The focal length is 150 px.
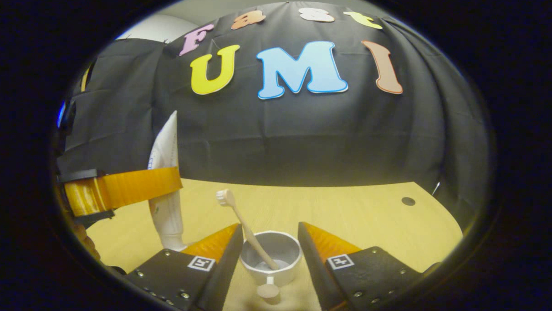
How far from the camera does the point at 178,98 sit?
2.143 ft

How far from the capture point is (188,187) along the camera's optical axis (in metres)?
0.48

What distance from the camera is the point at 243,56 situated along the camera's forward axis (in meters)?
0.51

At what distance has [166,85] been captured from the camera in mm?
654

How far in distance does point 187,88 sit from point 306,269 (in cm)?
95.1

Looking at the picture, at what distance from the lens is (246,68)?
51.9 centimetres

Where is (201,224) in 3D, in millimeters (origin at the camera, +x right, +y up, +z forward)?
(-176, -182, 275)

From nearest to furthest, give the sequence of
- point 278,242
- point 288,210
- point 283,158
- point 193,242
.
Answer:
point 278,242, point 193,242, point 288,210, point 283,158

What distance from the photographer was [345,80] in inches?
16.34

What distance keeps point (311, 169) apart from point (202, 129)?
551mm

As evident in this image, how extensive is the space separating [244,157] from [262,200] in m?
0.27

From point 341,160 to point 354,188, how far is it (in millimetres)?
125

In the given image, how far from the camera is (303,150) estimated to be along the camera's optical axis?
21.13 inches

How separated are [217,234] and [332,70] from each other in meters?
0.59

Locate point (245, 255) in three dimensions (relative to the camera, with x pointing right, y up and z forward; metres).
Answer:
(-0.035, -0.131, 0.129)

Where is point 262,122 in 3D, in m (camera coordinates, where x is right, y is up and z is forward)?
(-0.054, 0.147, 0.558)

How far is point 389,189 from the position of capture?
1.262 feet

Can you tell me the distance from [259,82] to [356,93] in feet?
1.22

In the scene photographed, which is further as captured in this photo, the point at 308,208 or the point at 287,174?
the point at 287,174

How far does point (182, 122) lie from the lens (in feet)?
2.23

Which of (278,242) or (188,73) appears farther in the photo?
(188,73)

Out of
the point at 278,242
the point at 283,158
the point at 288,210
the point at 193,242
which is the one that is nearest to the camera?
the point at 278,242
